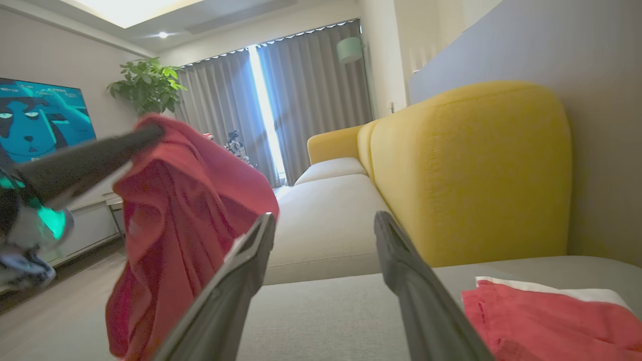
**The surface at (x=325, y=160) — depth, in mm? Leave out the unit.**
2955

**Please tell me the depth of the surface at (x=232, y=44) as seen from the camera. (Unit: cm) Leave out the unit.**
347.9

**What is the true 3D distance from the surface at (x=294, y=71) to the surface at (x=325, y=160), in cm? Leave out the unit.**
155.2

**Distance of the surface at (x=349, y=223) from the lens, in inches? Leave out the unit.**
29.8

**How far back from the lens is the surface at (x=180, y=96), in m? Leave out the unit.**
3.176

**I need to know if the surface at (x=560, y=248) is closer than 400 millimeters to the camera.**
no

